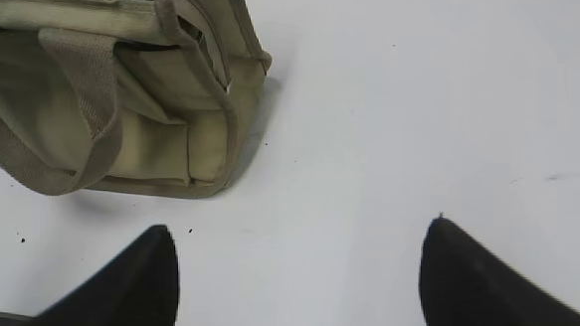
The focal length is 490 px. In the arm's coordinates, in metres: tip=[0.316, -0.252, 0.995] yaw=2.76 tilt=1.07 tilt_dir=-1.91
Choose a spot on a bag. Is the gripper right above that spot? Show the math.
Bag: at (123, 70)
Going straight down, the gripper lands: below the image
Offset right in the image ≈ -0.112 m
Offset up in the image ≈ 0.178 m
Image right, in the arm's axes = (cos(yaw), sin(yaw)) = (cos(2.76), sin(2.76)) = (-0.928, 0.372)
Image up, in the arm's axes = (-sin(yaw), cos(yaw)) = (-0.372, -0.928)
Move = offset right × image right + offset up × image up = -0.112 × (-0.928, 0.372) + 0.178 × (-0.372, -0.928) = (0.038, -0.207) m
New position = tip + move = (0.316, -0.252) + (0.038, -0.207) = (0.354, -0.459) m
Length of the move = √(0.038² + (-0.207)²) = 0.210 m
Lined up (within 0.02 m)? 0.210 ≥ 0.02, so no
